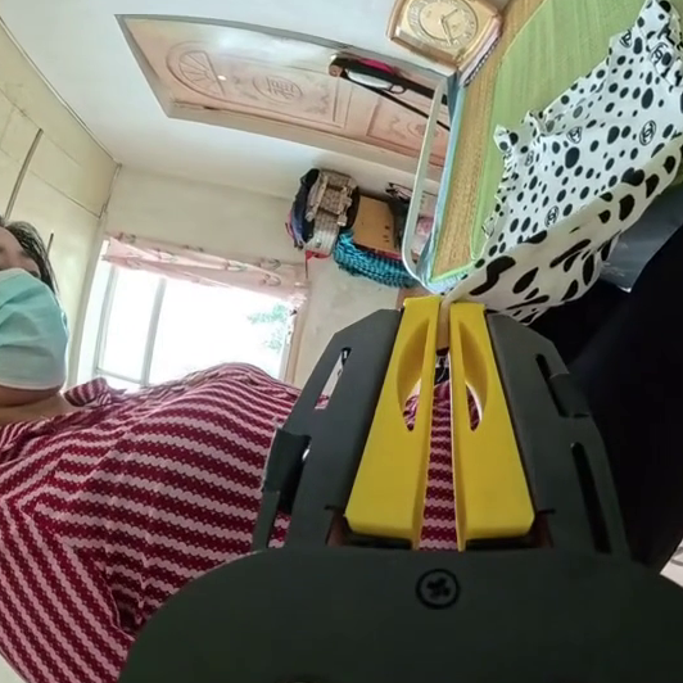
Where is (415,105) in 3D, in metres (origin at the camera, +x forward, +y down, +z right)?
(1.129, -0.868, 0.233)

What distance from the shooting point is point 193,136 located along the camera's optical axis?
1.861 metres

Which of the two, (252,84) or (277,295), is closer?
(252,84)

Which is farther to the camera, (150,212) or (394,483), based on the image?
(150,212)

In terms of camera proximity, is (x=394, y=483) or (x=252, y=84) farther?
(x=252, y=84)

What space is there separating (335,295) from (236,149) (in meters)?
1.160

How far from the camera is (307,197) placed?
187.9 cm

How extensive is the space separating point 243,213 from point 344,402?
263.4 centimetres

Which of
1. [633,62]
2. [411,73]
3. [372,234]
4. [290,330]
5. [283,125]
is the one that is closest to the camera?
[633,62]

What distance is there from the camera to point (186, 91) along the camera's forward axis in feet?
4.904

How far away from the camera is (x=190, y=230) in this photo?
2.447 m

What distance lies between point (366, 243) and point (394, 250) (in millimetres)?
175

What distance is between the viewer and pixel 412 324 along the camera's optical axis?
0.106 m

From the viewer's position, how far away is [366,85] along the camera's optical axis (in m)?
1.093

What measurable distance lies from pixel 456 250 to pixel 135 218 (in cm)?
256.8

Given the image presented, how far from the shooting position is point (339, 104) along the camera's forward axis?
4.581ft

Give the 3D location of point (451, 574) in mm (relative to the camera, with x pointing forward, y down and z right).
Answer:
(47, 36, 15)

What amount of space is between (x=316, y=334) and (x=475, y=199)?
75.51 inches

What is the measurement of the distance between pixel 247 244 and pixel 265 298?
1.305 feet

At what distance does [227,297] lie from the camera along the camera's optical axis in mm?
2616

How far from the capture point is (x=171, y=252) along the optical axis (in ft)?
7.856

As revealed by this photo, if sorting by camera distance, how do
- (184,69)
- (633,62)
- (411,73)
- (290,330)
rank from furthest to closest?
(290,330) > (184,69) > (411,73) > (633,62)

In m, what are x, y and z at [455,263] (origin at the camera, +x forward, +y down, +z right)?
(0.734, -0.168, 0.242)
